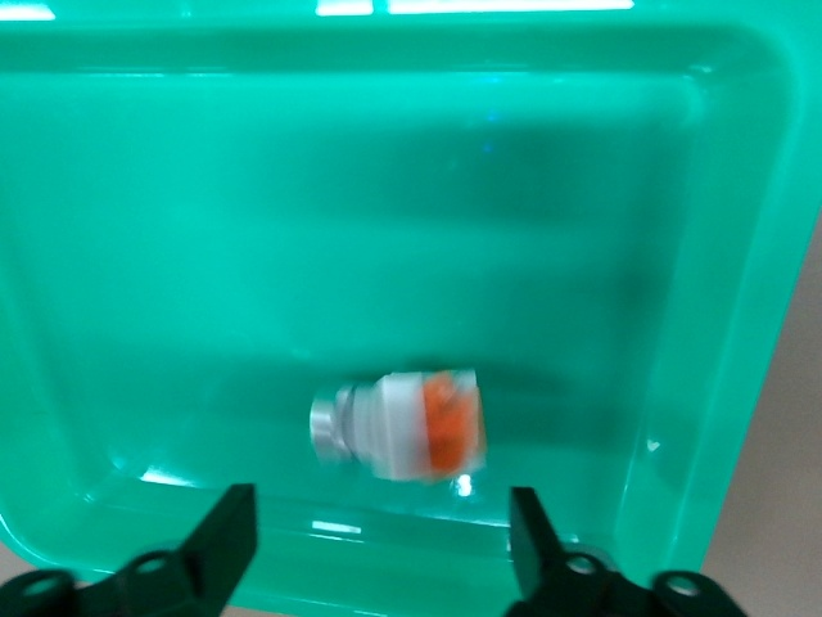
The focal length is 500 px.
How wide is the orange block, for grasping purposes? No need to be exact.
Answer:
about 4 cm
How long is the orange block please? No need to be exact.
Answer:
about 8 cm
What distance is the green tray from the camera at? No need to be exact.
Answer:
about 18 cm
